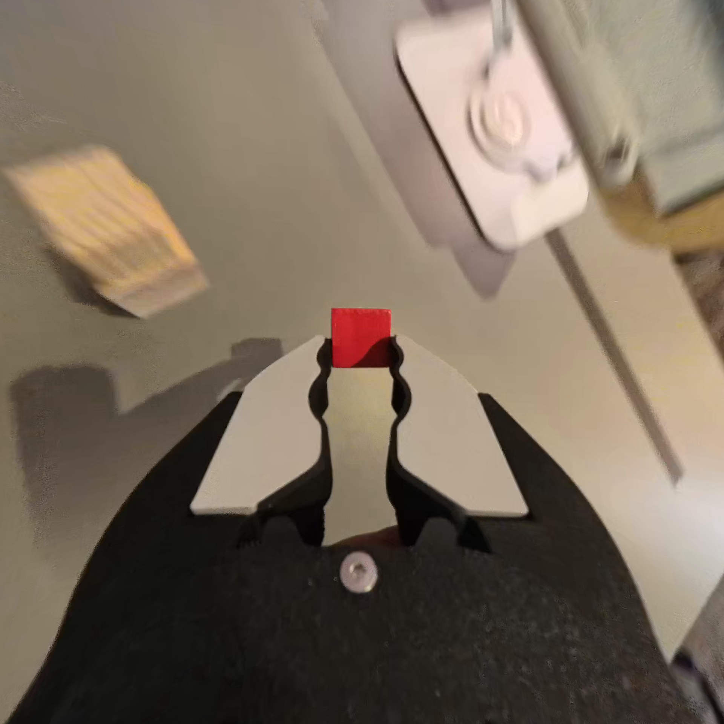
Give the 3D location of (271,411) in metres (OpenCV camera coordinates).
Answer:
(-0.026, 0.014, 0.086)

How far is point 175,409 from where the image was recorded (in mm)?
214

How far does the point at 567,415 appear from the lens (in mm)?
322

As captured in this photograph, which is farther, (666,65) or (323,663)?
(666,65)

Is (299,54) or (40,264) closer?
(40,264)

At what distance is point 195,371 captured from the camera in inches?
8.67

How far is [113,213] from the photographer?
0.136 metres

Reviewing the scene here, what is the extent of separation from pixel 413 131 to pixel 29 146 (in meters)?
0.296

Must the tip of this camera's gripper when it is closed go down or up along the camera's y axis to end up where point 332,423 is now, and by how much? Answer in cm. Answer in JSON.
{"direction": "down", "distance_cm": 6.0}

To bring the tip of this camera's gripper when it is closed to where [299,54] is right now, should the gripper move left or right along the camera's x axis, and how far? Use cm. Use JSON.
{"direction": "left", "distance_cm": 5.3}

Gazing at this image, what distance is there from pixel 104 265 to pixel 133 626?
0.528ft

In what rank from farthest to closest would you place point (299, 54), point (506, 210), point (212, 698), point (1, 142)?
1. point (506, 210)
2. point (299, 54)
3. point (1, 142)
4. point (212, 698)

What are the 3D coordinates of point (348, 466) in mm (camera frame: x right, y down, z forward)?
(-11, 85, 248)

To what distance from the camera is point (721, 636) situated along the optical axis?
4.661 feet

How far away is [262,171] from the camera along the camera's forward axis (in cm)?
24.6

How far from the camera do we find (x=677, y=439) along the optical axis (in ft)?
1.216

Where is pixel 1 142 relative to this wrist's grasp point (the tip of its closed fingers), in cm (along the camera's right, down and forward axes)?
(-23.2, -13.2, 5.3)

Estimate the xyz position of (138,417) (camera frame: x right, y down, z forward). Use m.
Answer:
(-0.152, 0.038, 0.207)

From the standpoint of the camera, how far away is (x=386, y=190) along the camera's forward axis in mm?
279

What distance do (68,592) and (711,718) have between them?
2.481 metres

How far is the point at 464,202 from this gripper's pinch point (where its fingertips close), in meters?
0.244

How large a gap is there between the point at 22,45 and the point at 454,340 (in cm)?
37.9

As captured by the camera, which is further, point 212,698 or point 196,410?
point 196,410

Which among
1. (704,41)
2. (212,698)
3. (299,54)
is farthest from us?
(299,54)

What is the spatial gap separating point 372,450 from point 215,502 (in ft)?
0.661

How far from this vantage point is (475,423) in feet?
0.272

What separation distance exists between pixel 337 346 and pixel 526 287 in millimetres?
277
